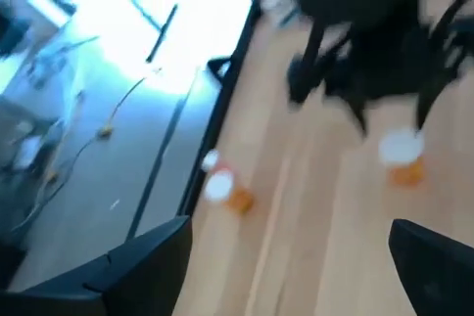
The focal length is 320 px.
In terms of the image's left and right, which way does the white-capped orange bottle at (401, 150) go to reach the white cap at (219, 185)?
Left.
Is the white-capped orange bottle too wide for gripper fingers that max out at 6.8cm? True or false?
False.
